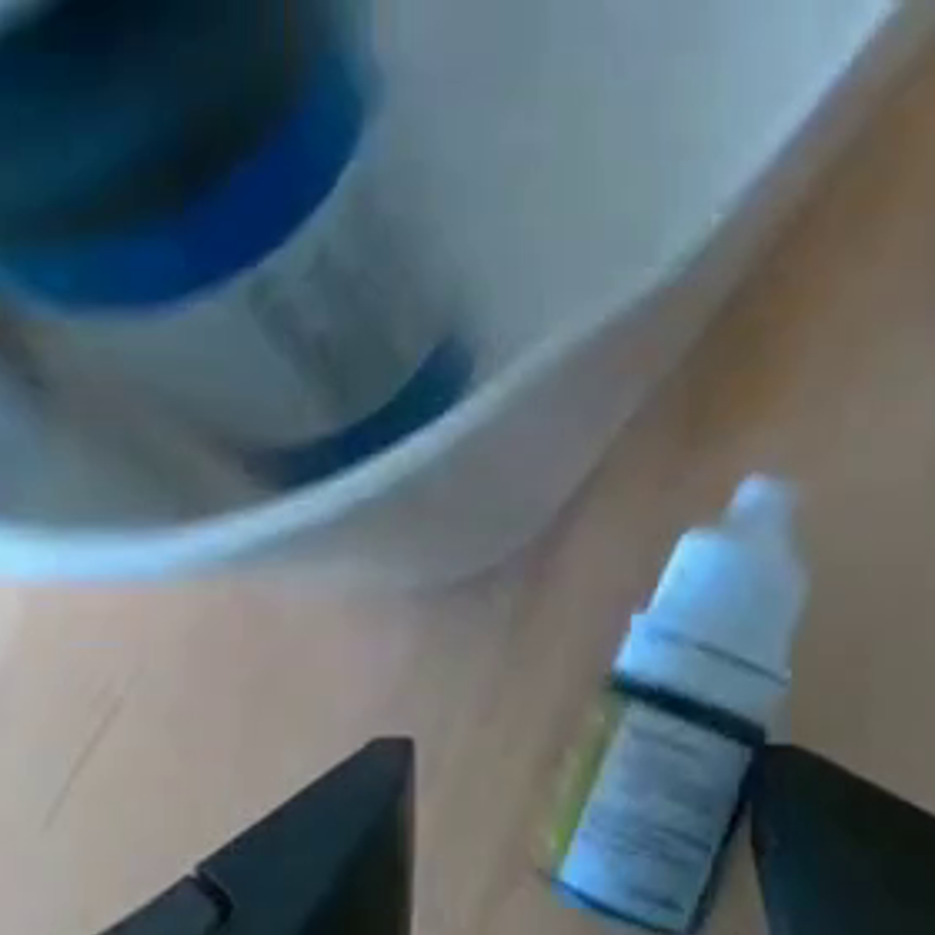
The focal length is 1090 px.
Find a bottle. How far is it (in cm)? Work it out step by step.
Position in the image: (686, 716)
Opposite edges: (614, 669), (774, 728)
Size in the image = √((774 - 614)² + (728 - 669)²) = 171 px
True size ≈ 1.8 cm
Depth = focal length · true size / size in the image = 1090 · 1.8 / 171 = 11.5 cm
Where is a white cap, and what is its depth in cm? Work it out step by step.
Position in the image: (732, 596)
Opposite edges: (678, 542), (806, 589)
Size in the image = √((806 - 678)² + (589 - 542)²) = 136 px
True size ≈ 1.5 cm
Depth = focal length · true size / size in the image = 1090 · 1.5 / 136 = 12.0 cm
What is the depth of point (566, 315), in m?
0.130
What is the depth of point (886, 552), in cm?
12.7
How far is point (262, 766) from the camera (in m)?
0.130
